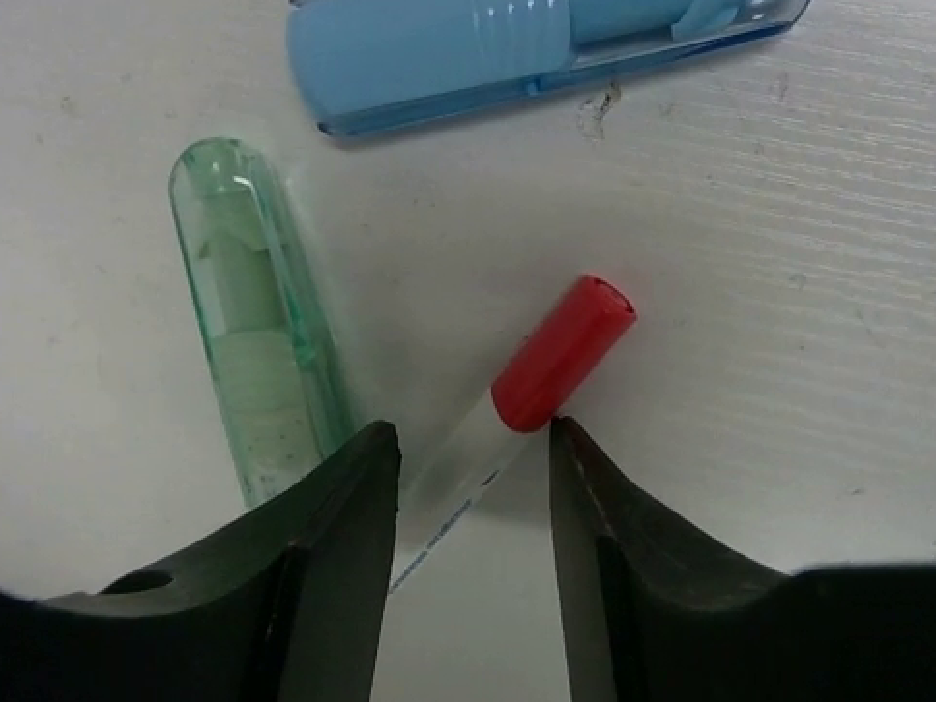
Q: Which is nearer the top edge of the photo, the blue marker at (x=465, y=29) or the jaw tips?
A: the blue marker at (x=465, y=29)
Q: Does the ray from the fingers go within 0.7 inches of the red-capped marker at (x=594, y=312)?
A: no
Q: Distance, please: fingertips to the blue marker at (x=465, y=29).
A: 2.9 inches
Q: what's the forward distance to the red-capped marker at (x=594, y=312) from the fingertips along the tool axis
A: 0.4 inches
